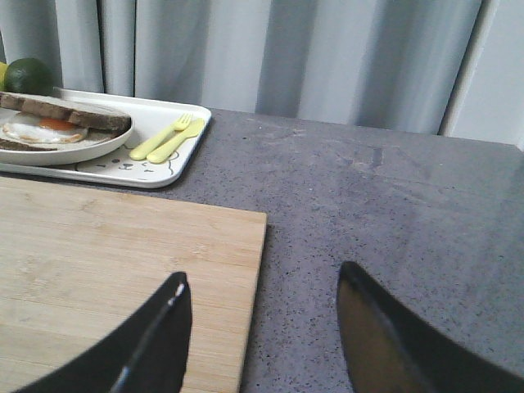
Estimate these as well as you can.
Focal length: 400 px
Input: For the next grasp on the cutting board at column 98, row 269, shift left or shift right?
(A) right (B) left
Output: B
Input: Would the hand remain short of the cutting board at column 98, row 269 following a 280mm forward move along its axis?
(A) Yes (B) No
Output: B
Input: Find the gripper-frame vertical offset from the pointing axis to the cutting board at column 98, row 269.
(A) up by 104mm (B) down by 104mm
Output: B
